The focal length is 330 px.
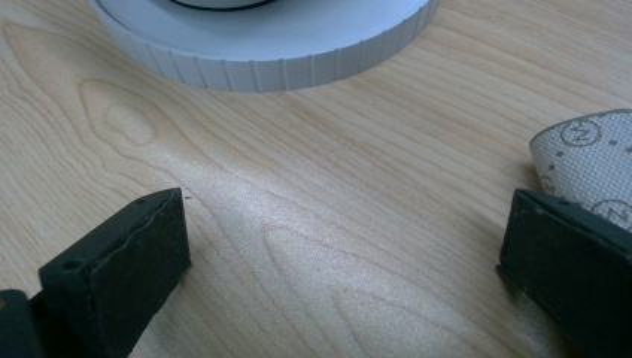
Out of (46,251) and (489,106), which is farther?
(489,106)

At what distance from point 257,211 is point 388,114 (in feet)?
0.195

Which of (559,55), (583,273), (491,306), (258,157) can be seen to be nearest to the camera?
(583,273)

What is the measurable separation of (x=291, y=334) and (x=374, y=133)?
71 mm

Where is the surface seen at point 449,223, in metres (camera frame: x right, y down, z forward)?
(0.042, 0.014, 0.101)

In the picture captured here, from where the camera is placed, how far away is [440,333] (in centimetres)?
8.7

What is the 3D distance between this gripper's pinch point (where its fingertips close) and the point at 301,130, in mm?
28

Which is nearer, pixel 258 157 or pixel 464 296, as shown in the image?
pixel 464 296

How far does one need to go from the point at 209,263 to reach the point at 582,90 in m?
0.151

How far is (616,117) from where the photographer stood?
87 millimetres

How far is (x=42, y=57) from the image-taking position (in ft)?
0.439

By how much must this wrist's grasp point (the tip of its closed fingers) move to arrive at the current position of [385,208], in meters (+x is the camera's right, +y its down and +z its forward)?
(0.013, 0.003, -0.009)

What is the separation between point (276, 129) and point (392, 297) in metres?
0.068

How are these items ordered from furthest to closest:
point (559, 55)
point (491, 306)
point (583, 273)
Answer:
point (559, 55) > point (491, 306) > point (583, 273)

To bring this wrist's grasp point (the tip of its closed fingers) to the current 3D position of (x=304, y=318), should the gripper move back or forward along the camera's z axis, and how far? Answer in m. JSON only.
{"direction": "back", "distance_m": 0.024}

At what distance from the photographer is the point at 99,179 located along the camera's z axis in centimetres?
10.8

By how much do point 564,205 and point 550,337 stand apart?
0.134ft

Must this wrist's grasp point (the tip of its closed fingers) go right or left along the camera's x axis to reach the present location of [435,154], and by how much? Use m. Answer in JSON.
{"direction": "right", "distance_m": 0.033}

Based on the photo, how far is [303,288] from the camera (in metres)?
0.092

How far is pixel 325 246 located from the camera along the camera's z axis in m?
0.098

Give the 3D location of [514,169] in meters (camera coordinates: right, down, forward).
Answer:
(0.068, -0.003, 0.110)

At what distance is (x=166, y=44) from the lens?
119 mm

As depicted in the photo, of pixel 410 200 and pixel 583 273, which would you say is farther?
pixel 410 200

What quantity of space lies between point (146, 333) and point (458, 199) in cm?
10.0

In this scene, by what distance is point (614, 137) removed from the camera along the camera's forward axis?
0.086 metres

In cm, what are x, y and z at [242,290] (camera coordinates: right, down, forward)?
(-2.1, 3.2, 9.2)

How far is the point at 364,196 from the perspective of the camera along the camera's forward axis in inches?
4.15
